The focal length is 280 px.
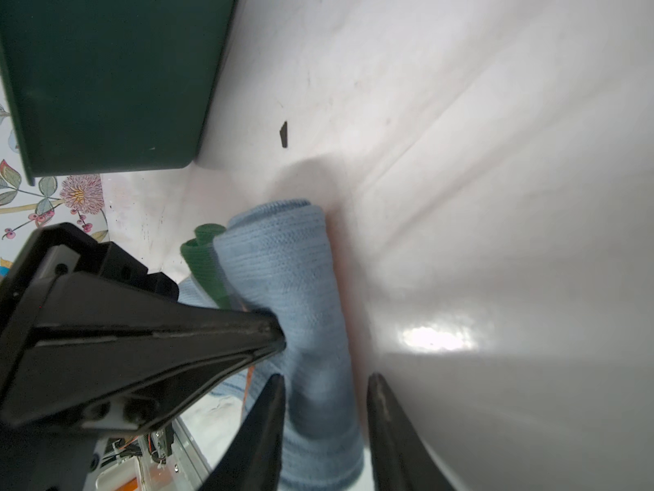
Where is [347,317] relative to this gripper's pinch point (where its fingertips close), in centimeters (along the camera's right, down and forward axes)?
(1.0, -2.1, 1.0)

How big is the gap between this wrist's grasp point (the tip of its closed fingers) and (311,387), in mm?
3

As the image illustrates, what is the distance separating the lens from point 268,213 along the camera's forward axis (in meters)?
0.10

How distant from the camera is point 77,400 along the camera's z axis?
0.282 feet

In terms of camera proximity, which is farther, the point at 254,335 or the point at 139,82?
the point at 139,82

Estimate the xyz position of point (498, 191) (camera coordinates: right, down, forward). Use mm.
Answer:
(39, -12, 63)

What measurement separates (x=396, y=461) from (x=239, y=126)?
0.463 feet

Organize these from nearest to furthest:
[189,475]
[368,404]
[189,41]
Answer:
[368,404] → [189,41] → [189,475]

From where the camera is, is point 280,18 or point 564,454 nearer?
point 564,454

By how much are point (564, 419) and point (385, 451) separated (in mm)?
41

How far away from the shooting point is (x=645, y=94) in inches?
1.81

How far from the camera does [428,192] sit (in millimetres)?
74

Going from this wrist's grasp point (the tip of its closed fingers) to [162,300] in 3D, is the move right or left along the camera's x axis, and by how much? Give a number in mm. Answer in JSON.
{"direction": "left", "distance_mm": 61}

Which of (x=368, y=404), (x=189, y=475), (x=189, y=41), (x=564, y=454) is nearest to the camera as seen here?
(x=564, y=454)

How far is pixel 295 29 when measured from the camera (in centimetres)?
9.9

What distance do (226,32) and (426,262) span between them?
0.14 metres

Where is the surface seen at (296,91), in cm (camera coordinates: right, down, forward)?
(-1.2, -5.6, 10.4)

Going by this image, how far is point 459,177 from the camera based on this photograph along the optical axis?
0.224 feet

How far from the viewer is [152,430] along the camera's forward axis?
4.76 inches

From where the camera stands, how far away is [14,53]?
0.312 ft

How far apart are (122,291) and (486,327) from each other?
12.3 centimetres

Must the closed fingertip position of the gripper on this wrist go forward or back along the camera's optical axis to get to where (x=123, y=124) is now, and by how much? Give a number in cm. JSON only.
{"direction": "forward", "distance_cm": 4.0}

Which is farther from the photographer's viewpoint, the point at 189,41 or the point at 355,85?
the point at 189,41

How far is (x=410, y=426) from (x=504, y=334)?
0.03 meters

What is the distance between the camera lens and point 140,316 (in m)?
0.10

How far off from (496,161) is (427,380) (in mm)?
62

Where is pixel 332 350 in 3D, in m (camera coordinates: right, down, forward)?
(0.002, 0.034, 0.097)
